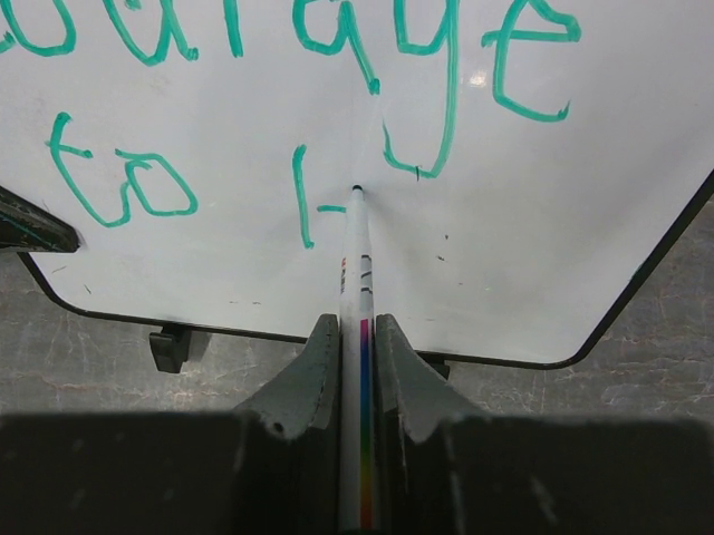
The distance between the lens and the white marker seen at 355,273 is 15.1 centimetres.
The additional distance from the camera to point 466,276, beyond point 676,44, is 8.1 centimetres.
The short stroke seen at 331,208 sits 19.7 centimetres from the camera.
For point 128,105 versus point 710,328, the deeper object is point 710,328.
Relative to the camera, point 309,65 sits at a depth of 15.3 centimetres.
From the look of it, point 37,401 is 29.9 centimetres from the camera.
In this image, the depth of point 119,339 is roughly 29.9 centimetres.
